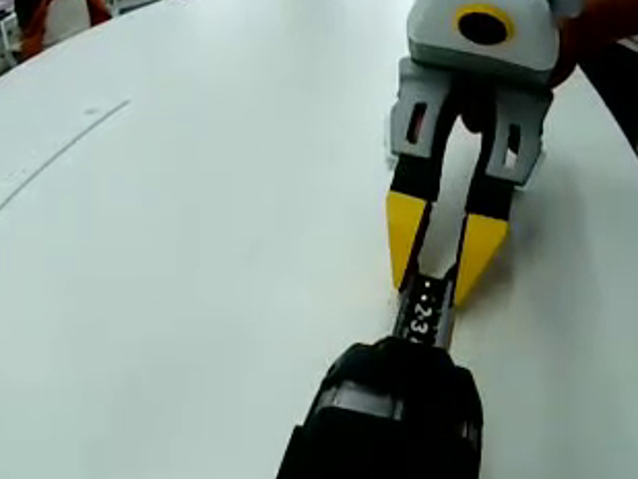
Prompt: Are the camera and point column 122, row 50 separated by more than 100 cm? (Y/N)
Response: N

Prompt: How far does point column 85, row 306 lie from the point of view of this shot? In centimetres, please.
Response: Close to 24.1 cm.

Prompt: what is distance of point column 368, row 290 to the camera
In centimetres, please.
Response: I'd say 23.3 cm.

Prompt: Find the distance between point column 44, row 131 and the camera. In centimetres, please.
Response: It's about 48.4 cm away.

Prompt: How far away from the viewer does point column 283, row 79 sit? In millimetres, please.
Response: Estimated at 491 mm.

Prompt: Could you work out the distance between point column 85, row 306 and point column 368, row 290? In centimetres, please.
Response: About 17.1 cm, straight-line.

